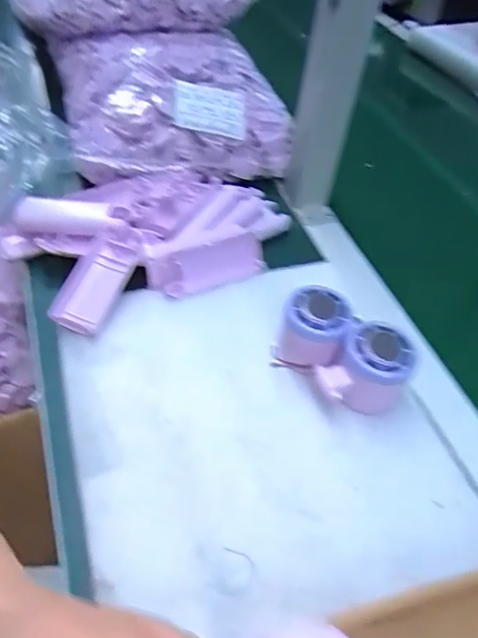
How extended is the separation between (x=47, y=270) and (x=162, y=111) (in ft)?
0.68

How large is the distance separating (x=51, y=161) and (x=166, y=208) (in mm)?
139

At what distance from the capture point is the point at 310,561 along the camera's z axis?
1.123 feet

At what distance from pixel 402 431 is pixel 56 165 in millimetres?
435

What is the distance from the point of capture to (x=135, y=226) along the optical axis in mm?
496

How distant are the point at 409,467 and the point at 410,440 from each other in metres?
0.02

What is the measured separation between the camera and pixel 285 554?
341 mm

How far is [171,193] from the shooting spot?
1.727 feet

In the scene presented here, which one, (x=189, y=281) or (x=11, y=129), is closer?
(x=189, y=281)

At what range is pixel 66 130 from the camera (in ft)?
1.80

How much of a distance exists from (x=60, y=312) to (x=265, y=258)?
0.664 ft

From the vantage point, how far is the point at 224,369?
16.87 inches

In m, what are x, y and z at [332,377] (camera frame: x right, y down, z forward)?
(0.073, 0.045, 0.400)

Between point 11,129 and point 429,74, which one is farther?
point 429,74

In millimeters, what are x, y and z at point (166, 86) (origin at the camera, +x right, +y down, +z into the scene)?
(-76, -243, 537)

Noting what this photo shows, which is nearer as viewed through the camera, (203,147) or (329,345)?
(329,345)

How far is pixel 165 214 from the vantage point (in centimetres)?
51.9

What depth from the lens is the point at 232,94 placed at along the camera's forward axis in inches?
21.79

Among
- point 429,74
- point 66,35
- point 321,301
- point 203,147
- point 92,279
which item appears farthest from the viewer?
point 429,74

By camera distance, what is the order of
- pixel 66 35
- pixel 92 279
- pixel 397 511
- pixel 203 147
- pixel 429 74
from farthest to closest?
pixel 429 74, pixel 66 35, pixel 203 147, pixel 92 279, pixel 397 511

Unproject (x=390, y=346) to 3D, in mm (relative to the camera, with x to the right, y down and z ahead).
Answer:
(115, 21, 388)

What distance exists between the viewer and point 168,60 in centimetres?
56.0

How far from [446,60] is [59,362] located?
2.448ft
